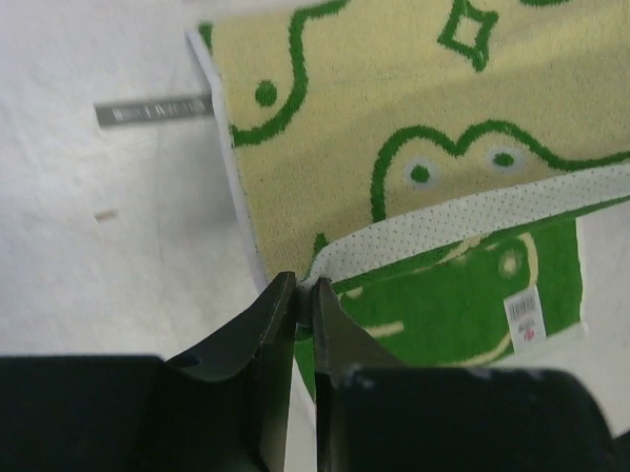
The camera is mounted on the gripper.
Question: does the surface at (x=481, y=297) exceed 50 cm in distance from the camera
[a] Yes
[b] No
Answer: [b]

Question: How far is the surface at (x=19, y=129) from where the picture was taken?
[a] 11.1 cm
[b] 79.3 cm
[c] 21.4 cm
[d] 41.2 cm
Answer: [c]

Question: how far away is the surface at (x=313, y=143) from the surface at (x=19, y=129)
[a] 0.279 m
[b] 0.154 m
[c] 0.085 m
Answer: [b]

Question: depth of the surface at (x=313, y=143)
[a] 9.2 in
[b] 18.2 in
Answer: [a]

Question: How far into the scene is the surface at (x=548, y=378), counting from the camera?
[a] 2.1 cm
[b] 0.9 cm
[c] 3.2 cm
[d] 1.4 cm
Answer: [c]

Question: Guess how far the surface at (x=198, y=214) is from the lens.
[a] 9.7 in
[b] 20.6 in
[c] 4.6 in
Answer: [a]

